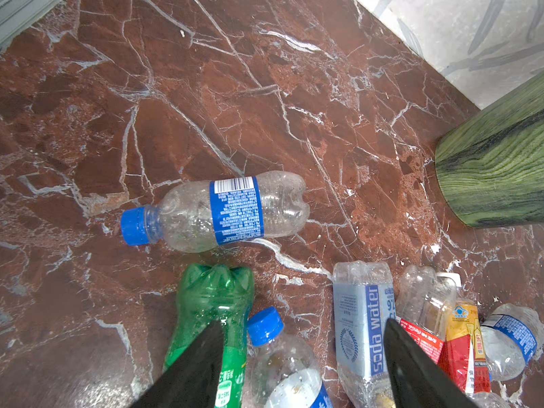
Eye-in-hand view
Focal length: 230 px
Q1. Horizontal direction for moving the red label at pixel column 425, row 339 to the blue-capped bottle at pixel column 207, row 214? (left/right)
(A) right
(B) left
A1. (B) left

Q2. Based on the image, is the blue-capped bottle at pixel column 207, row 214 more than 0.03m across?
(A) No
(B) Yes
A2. (B) Yes

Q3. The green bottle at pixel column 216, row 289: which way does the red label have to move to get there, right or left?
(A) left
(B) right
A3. (A) left

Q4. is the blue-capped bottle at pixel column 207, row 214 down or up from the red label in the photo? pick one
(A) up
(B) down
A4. (A) up

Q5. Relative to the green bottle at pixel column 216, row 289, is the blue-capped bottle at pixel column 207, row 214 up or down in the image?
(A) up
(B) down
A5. (A) up

